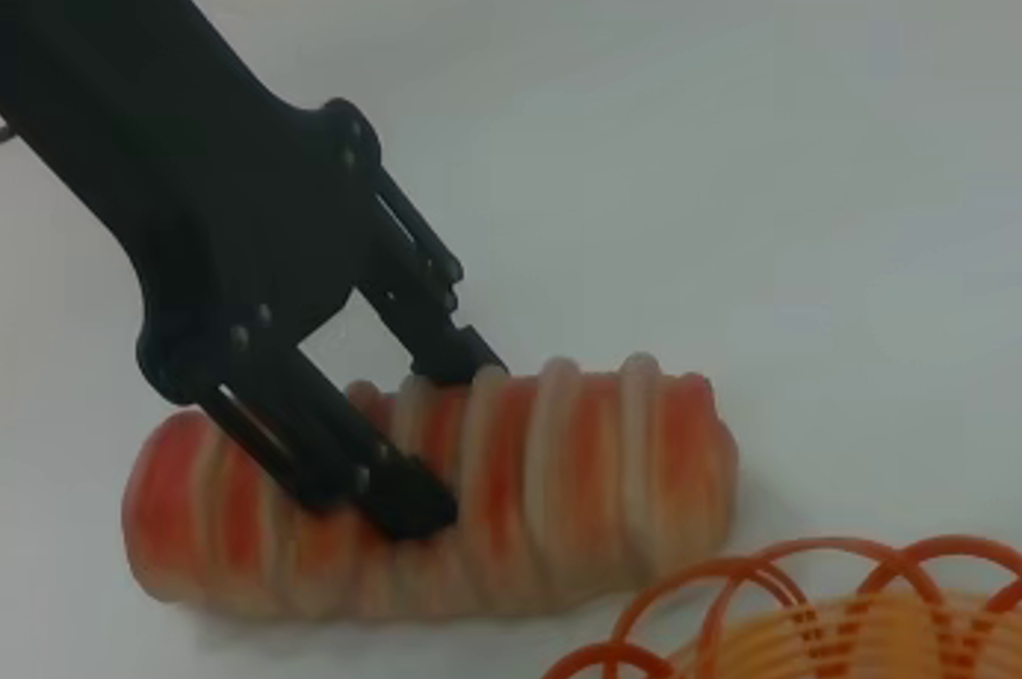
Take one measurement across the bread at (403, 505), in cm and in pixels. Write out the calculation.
Real size ≈ 14.0 cm
Edges: (126, 540), (736, 465)
Size in pixels = √((736 - 126)² + (540 - 465)²) = 615 px
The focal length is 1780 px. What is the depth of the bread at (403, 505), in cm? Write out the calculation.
Distance from the camera = focal length · real size / size in pixels = 1780 · 14.0 / 615 = 40.5 cm
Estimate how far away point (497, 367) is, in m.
0.425
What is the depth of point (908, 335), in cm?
46.3
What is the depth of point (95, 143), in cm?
32.5
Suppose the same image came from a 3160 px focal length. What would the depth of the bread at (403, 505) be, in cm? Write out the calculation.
Distance from the camera = focal length · real size / size in pixels = 3160 · 14.0 / 615 = 71.9 cm
